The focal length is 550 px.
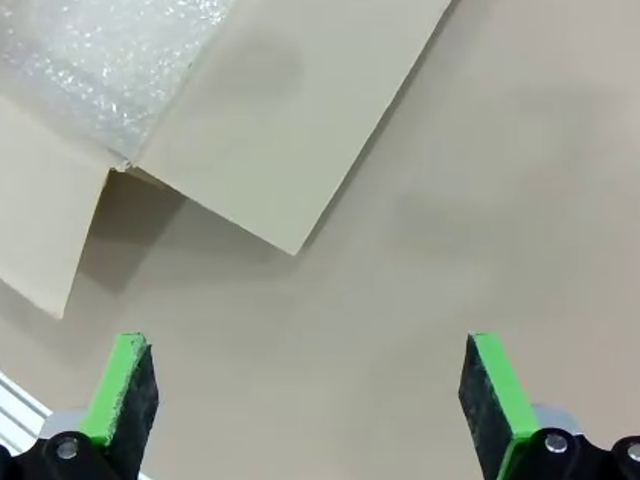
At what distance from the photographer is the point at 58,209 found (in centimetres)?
30.1

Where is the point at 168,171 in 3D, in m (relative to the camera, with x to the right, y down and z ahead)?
(-0.087, -0.038, 0.304)

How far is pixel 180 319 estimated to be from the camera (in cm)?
39.0

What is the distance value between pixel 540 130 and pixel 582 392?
0.692 ft

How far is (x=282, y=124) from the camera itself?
0.33 m

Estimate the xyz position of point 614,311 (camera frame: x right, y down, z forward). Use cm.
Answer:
(23.4, 6.0, 39.4)

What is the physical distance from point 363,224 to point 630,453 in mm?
307

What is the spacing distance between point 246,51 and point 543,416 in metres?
0.26

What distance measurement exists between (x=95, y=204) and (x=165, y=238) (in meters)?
0.10

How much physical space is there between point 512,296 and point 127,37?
351 millimetres

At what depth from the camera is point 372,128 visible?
369mm

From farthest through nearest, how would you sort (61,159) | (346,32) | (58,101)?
(58,101) → (346,32) → (61,159)

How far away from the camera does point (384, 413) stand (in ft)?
1.28

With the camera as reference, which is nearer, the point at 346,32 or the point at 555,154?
the point at 346,32

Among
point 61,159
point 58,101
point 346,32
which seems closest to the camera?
point 61,159

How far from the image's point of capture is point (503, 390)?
117mm

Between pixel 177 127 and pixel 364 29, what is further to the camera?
pixel 364 29

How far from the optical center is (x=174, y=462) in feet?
1.28

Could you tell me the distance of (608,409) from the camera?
15.47 inches

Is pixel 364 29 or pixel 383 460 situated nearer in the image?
pixel 364 29

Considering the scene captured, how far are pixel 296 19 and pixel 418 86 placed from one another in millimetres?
122

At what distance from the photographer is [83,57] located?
38.2 cm

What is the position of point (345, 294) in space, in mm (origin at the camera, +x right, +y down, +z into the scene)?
(18, 39, 392)
